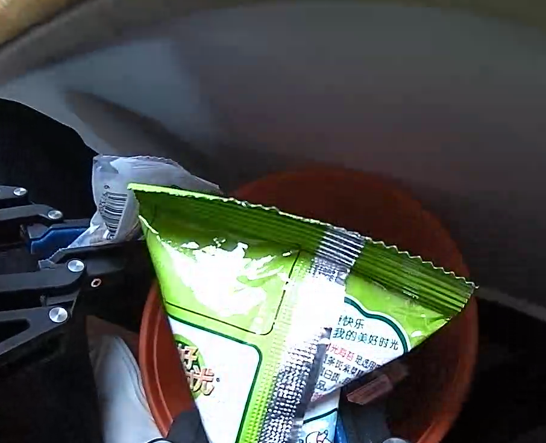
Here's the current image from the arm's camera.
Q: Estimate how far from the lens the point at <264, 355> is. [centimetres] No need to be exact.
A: Somewhere near 8 centimetres.
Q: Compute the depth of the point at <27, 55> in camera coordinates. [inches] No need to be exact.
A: Roughly 8 inches from the viewpoint.
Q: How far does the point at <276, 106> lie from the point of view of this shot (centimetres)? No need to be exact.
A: Close to 22 centimetres.
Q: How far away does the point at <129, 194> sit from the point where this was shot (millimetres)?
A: About 142 millimetres from the camera.
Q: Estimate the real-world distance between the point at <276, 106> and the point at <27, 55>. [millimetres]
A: My estimate is 189 millimetres.
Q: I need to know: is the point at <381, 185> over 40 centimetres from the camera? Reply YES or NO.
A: NO
